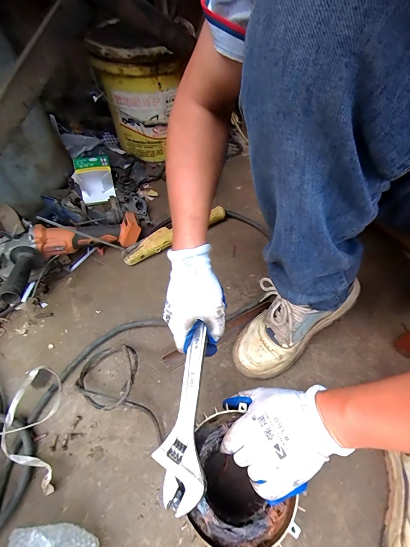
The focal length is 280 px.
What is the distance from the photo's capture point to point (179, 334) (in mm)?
352

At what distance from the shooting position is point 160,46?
573 millimetres

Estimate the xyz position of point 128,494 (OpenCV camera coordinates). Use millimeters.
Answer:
(-114, 327, 414)

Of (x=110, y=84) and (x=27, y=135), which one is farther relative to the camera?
(x=110, y=84)

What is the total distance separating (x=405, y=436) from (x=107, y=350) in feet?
1.527

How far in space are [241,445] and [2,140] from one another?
0.541 m

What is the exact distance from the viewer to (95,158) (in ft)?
2.253

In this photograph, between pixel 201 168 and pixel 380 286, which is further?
pixel 380 286

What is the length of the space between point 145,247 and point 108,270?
10.3cm

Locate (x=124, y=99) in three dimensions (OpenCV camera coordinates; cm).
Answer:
(-18.6, -40.4, 65.0)

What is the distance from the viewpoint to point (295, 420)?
31.2cm

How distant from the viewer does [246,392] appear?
0.373 meters

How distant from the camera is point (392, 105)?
0.495ft

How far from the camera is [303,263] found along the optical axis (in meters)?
0.301

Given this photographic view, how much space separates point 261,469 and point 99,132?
2.809 feet

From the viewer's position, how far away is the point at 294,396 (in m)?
0.331

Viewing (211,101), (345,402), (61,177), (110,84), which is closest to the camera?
(345,402)

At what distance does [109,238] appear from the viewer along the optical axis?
645 millimetres

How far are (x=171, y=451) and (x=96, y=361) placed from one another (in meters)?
0.271

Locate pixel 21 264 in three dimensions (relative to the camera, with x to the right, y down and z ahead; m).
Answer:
(-0.348, -0.016, 0.532)

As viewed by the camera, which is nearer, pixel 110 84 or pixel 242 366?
pixel 242 366

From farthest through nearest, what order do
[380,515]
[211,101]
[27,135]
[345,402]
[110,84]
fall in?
[110,84]
[27,135]
[380,515]
[211,101]
[345,402]

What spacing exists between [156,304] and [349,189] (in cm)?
47.3
